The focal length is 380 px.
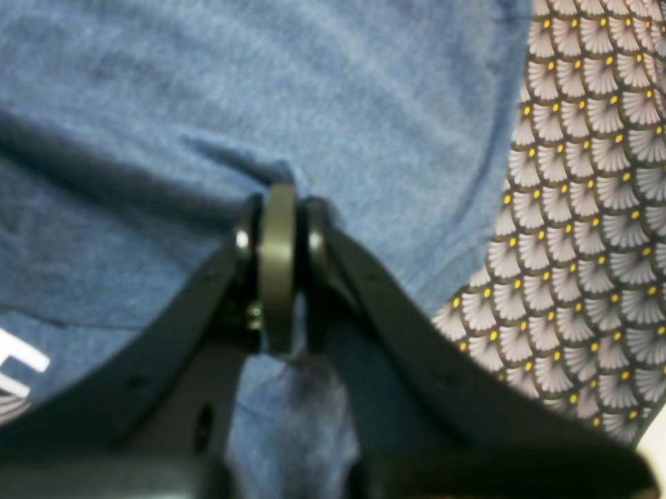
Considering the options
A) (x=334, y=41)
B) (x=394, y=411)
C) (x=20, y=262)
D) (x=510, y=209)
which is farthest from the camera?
(x=510, y=209)

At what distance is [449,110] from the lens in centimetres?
24.7

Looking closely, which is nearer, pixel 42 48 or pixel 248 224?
pixel 248 224

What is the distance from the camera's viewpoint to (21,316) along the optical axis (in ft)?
0.49

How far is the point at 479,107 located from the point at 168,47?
19.1 centimetres

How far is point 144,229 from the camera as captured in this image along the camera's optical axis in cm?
16.7

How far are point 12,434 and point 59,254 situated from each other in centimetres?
13.9

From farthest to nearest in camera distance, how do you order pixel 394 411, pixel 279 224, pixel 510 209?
1. pixel 510 209
2. pixel 279 224
3. pixel 394 411

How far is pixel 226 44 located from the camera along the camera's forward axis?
18.5cm

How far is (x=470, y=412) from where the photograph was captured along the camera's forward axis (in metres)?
0.05

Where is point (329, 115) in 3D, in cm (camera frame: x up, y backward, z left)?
(7.4, -21.1, 0.3)

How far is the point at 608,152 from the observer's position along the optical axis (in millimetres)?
298

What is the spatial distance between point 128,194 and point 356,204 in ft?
0.38

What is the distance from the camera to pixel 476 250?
249 millimetres

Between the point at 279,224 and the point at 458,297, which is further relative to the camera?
the point at 458,297

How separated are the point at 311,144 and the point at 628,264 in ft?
0.83

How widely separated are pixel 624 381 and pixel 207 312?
0.33m

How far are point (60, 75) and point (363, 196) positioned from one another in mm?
157

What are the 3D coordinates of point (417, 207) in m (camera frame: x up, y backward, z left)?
(0.025, -0.232, -0.049)

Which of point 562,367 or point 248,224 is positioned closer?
point 248,224

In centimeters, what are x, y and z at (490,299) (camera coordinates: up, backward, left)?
(-3.2, -25.9, -10.1)

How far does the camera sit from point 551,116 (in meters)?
0.28

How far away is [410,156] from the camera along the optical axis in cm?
23.3
